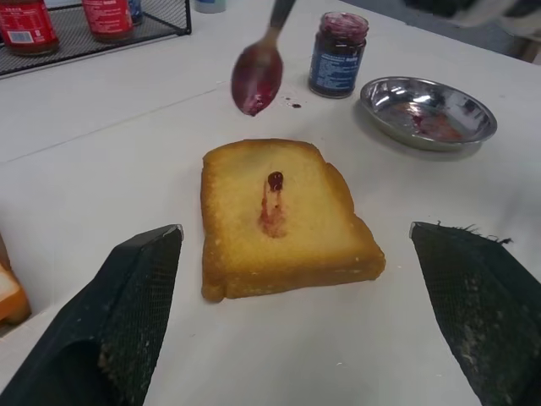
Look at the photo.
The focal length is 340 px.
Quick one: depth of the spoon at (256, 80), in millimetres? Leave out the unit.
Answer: 195
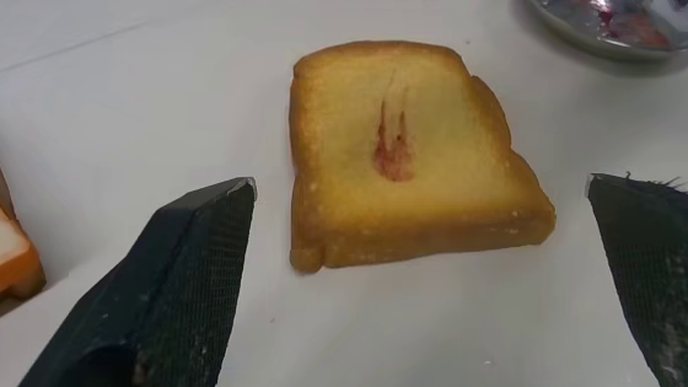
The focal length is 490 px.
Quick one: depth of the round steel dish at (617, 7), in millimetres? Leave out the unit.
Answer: 381
